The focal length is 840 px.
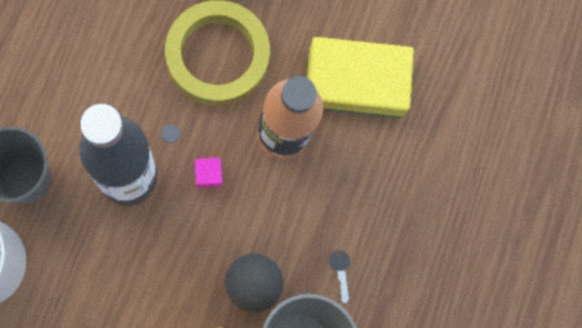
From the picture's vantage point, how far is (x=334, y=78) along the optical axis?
0.851 m

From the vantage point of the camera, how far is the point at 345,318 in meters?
0.756

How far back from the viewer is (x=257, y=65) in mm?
857

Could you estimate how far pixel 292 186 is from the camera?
861mm

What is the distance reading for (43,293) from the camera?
815 mm

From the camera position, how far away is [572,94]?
91.0cm

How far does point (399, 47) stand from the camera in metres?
0.864

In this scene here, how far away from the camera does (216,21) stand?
882mm

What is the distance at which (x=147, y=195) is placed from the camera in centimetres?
83.3
